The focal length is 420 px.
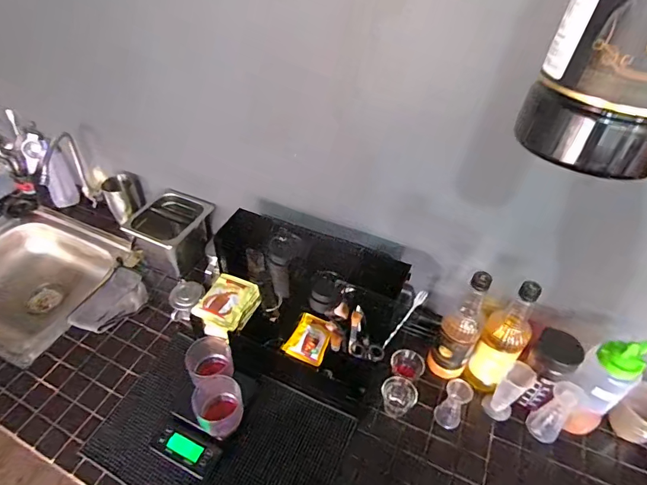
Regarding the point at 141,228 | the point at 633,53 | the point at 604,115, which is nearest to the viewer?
the point at 633,53

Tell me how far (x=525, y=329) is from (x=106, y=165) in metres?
1.11

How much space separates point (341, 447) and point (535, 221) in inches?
20.25

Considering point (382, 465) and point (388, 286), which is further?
point (388, 286)

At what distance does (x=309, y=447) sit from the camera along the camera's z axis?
763 mm

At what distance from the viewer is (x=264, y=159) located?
997 millimetres

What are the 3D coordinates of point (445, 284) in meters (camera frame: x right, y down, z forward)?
(0.241, 0.084, 0.853)

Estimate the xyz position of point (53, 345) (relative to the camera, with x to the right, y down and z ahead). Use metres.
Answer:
(-0.626, 0.238, 0.920)

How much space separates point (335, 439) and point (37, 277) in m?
1.08

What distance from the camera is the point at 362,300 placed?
87.7 cm

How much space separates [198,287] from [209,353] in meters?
0.23

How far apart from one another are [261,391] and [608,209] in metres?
0.64

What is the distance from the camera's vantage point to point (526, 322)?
2.525ft

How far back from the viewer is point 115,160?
3.722 ft

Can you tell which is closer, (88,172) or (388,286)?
(388,286)

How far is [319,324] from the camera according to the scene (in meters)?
0.85

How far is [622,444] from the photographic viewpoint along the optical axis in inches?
31.64

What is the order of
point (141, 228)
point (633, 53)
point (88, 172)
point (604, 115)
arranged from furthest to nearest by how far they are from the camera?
point (88, 172) → point (141, 228) → point (604, 115) → point (633, 53)

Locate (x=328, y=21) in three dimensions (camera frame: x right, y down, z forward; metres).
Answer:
(0.009, -0.451, 0.851)

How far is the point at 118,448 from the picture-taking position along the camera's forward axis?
0.76m

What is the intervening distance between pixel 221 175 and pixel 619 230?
2.616 feet

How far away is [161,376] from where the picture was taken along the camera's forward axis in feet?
2.79

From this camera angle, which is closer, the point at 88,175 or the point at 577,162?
the point at 577,162
